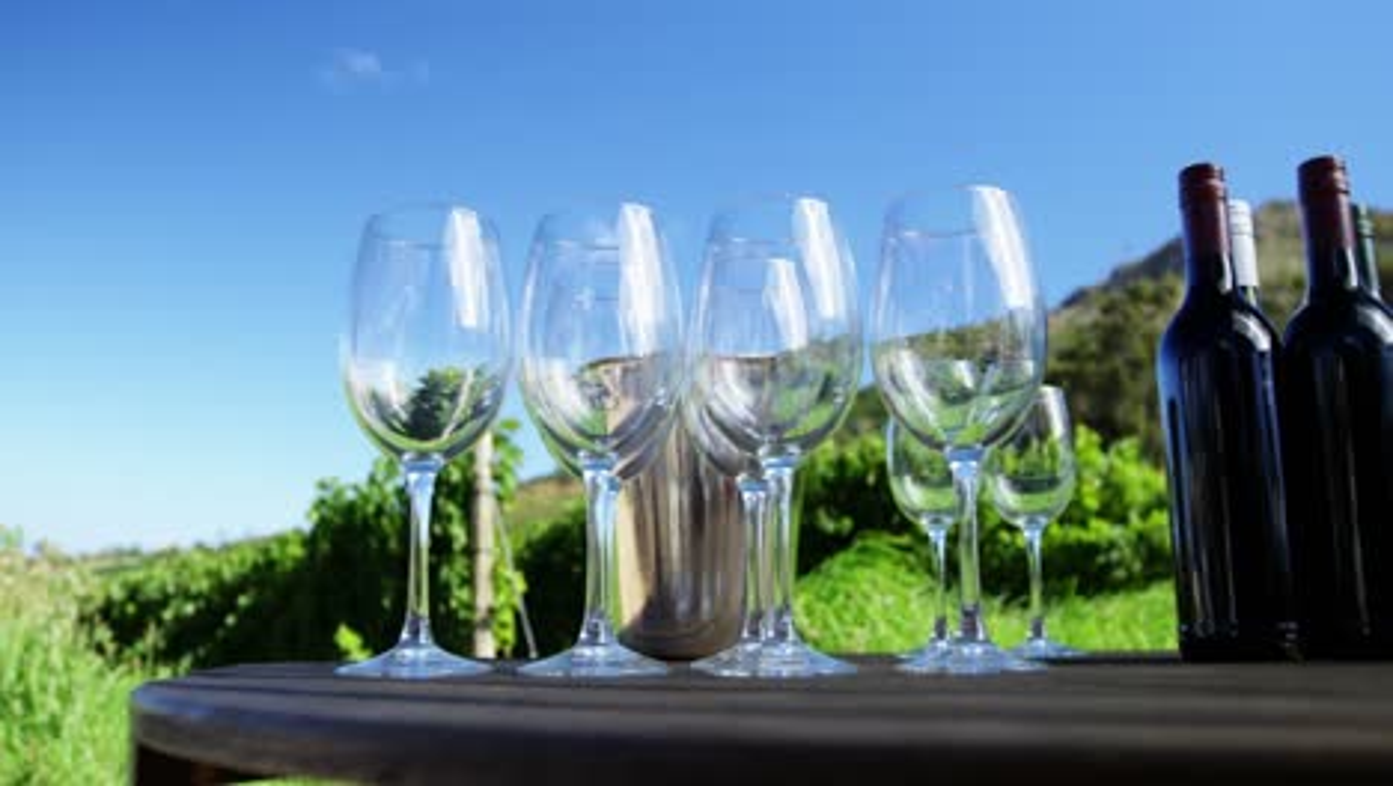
**Could you tell me whether the wine glass seen at column 956, row 352 would fit into a gap 60mm wide? Write 1 for yes and 0 for no.**
0

**Could you tell me whether the wine bottle seen at column 1224, row 451 would fit into a gap 90mm wide? Write 1 for yes and 0 for no.**
1

**How long is the wine glass seen at column 956, row 352 from one end to the other (millimeters)?**
263mm

**What depth would a depth sensor at the camera report for the wine bottle seen at column 1224, row 451 (millimeters)?**
1099mm

